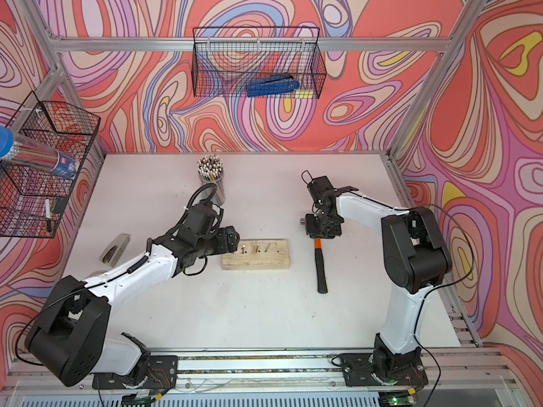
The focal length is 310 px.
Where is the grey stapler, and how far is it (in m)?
(112, 251), 0.926 m
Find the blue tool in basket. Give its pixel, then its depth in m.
(286, 83), 0.879 m
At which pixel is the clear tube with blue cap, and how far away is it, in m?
(2, 141), 0.626 m
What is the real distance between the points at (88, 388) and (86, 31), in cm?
95.7
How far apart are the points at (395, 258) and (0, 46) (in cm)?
98.4
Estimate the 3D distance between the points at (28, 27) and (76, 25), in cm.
12.0
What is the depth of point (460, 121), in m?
0.88
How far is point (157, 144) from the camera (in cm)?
123.3
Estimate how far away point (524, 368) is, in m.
0.71
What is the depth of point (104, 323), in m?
0.44
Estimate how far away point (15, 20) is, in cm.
78.8
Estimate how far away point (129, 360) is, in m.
0.62
